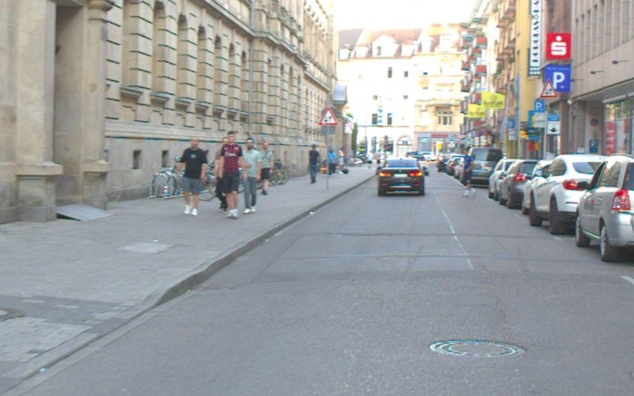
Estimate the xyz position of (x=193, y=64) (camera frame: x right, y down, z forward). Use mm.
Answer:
(-4295, -4412, 38023)

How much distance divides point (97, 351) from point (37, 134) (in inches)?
444

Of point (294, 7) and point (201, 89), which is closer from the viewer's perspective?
point (201, 89)

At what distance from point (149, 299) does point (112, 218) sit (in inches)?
380

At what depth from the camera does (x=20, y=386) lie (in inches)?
298

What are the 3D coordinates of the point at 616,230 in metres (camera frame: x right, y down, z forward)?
(4.51, 0.46, 16.68)

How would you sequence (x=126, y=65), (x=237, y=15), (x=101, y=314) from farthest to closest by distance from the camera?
(x=237, y=15) > (x=126, y=65) > (x=101, y=314)

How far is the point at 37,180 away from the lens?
19412 mm

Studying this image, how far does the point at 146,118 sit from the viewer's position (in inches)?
1240

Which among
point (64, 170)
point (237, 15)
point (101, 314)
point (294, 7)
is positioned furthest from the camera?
point (294, 7)

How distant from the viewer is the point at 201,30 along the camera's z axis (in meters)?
40.3

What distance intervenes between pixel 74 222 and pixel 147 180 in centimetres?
1070

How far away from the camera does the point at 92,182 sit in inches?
896

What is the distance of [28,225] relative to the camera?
61.1 ft

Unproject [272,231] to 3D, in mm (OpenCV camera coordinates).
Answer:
(-878, 625, 21616)

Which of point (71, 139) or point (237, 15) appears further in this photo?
point (237, 15)

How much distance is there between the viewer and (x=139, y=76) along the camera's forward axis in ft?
100

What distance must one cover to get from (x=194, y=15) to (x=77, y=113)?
1629 centimetres

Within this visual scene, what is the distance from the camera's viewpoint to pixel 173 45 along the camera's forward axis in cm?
3478

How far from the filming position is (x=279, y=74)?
55.1 m

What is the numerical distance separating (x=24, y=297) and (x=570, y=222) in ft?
46.7

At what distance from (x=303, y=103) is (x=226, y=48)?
32.8 m

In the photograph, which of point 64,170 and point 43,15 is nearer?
point 43,15
